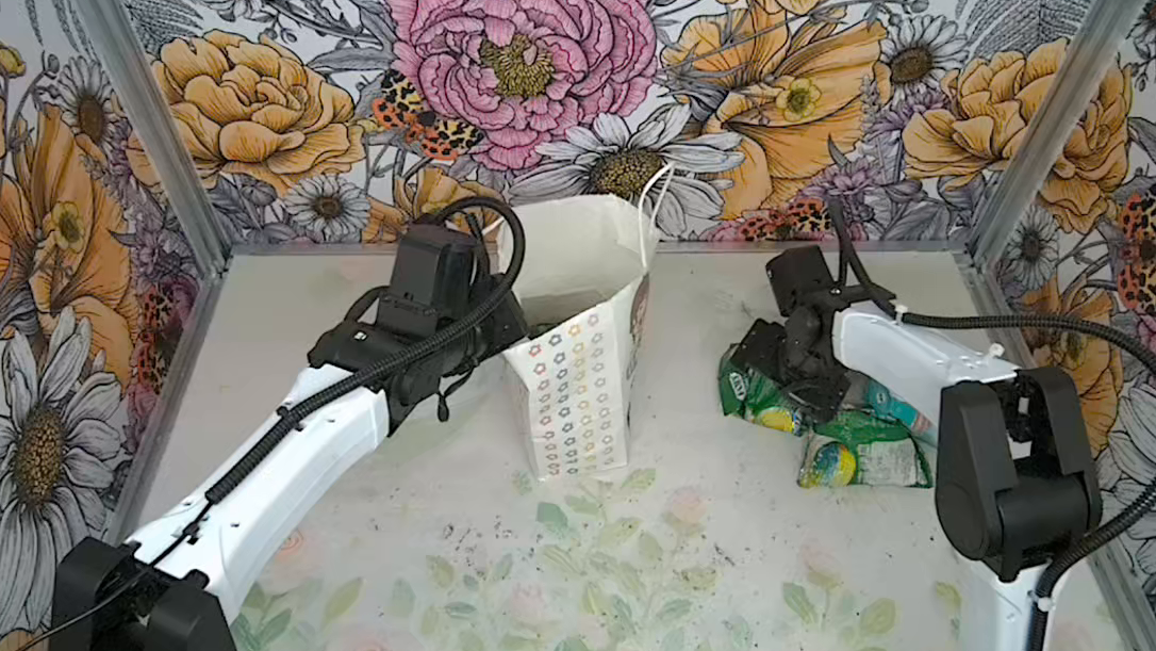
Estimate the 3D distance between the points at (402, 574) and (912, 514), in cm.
60.0
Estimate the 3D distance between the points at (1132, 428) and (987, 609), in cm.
52.5
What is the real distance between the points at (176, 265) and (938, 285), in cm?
113.7
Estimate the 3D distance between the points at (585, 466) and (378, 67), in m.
0.57
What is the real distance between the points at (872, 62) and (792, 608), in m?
0.68
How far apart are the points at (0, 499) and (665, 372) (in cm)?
75.2
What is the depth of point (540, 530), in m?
0.95
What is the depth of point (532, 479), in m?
0.99
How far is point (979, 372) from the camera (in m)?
0.61
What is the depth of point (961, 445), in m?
0.57
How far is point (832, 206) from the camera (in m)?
1.23
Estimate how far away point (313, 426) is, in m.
0.53
